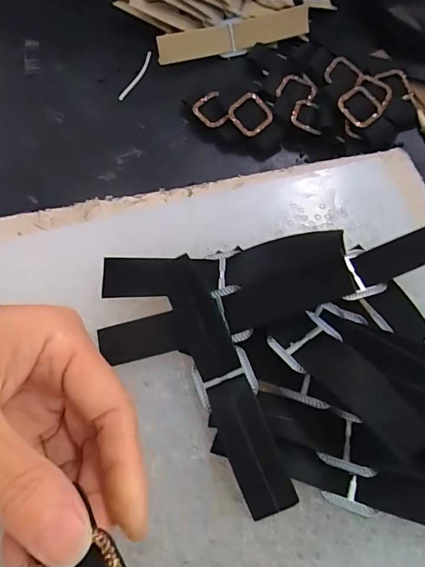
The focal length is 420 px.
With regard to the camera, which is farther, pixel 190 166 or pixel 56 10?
pixel 56 10

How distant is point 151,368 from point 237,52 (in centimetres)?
30.1

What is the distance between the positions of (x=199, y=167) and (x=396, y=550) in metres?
0.265

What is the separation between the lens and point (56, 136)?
32.9 centimetres

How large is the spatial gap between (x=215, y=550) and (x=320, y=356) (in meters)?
0.092

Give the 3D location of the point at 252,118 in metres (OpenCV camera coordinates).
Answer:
(0.030, -0.126, 0.317)

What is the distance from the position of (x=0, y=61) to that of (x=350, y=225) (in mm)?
336

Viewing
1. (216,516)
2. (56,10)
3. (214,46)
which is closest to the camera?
(216,516)

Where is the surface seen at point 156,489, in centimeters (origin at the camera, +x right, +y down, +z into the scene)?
(-2.5, 9.0, 18.2)

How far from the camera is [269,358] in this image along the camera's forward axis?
0.197 metres

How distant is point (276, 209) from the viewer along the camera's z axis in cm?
24.6

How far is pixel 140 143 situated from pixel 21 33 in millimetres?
183

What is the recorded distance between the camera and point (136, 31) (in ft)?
1.216

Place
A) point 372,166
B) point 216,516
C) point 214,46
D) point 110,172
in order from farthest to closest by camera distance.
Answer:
point 214,46
point 110,172
point 372,166
point 216,516

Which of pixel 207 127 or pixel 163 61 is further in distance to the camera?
pixel 163 61

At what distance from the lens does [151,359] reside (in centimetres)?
20.4

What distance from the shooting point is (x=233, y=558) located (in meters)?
0.172

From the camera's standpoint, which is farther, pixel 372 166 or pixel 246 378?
pixel 372 166

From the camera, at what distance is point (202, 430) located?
0.192m

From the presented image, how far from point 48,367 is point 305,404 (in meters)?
0.113

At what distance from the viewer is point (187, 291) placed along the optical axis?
0.686 feet

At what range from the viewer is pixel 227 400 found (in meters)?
0.191

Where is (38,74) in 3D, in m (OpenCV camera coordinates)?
(-0.148, -0.178, 0.355)
